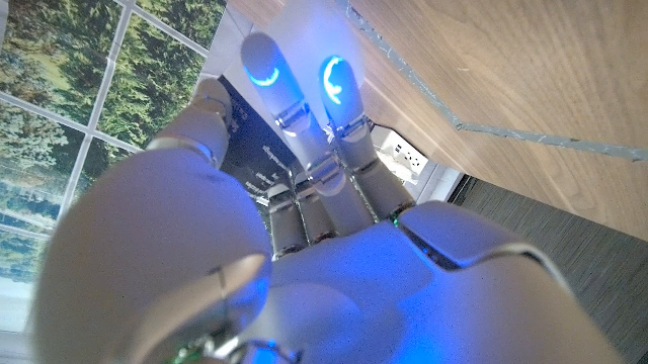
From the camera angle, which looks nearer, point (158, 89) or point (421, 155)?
point (158, 89)

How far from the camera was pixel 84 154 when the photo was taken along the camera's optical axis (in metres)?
0.382

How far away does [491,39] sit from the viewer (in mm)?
143

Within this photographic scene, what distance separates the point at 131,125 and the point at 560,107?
546 millimetres

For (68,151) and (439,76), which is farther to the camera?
(68,151)

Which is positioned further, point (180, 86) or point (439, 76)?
point (180, 86)

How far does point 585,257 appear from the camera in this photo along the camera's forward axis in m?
1.062

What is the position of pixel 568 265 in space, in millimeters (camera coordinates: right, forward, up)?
(1197, 1090, -346)

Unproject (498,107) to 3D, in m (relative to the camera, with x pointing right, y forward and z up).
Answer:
(0.160, 0.202, 0.065)

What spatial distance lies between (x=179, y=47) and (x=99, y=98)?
14.9 centimetres

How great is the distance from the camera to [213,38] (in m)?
0.390

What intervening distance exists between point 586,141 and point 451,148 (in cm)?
20.1

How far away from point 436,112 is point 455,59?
11.5 cm

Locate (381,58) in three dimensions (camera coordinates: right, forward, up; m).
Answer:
(0.067, 0.245, 0.128)

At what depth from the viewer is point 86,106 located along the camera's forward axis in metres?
0.365

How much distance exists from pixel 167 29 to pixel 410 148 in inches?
19.44

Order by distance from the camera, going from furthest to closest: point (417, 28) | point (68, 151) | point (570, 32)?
point (68, 151) → point (417, 28) → point (570, 32)

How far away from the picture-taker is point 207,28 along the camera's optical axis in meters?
0.383

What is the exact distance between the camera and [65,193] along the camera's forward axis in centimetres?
39.0

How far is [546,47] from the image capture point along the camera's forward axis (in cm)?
12.7

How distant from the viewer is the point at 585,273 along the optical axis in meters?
1.043

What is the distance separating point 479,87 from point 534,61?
5.4 centimetres

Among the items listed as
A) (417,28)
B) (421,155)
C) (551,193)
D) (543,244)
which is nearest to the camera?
(417,28)
